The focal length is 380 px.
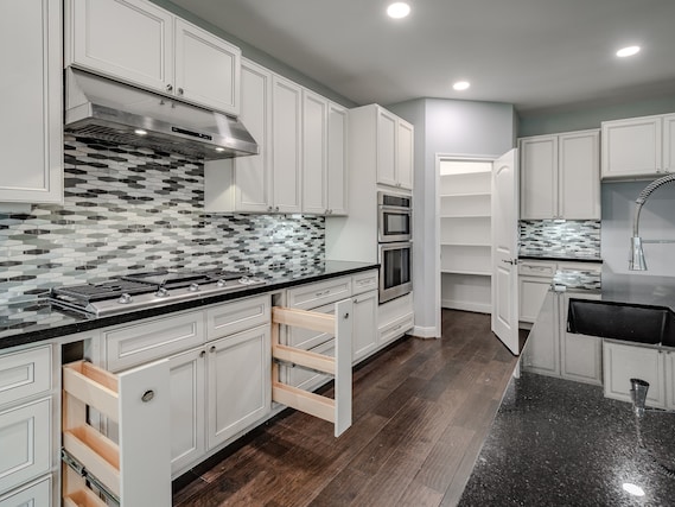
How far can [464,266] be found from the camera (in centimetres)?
558

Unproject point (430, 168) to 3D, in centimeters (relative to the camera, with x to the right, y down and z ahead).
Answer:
(102, -94, 416)

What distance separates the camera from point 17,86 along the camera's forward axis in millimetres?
1532

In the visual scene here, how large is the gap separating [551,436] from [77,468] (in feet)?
5.01

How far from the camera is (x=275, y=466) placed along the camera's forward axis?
2.00 m

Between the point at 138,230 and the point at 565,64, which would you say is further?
the point at 565,64

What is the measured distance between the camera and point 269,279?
8.08ft

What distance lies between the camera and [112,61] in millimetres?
1817

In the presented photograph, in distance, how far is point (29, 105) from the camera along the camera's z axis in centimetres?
157

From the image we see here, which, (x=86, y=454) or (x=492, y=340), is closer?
(x=86, y=454)

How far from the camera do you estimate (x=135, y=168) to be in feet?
7.31

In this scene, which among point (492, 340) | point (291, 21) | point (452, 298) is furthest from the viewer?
point (452, 298)

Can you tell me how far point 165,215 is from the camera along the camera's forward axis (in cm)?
238

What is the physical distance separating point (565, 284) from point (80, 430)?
2404 mm

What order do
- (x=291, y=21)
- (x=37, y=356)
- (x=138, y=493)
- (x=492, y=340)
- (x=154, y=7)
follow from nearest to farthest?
(x=138, y=493), (x=37, y=356), (x=154, y=7), (x=291, y=21), (x=492, y=340)

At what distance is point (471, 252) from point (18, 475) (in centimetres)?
532

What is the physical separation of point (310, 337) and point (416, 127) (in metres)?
2.74

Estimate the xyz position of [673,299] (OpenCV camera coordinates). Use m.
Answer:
(1.51, 0.21, 1.66)

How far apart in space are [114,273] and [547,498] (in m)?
2.25

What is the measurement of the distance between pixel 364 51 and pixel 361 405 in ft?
9.01

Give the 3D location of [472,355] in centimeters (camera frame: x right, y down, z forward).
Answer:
(132, 99, 365)

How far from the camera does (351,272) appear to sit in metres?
3.09

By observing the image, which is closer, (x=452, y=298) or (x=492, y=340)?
(x=492, y=340)
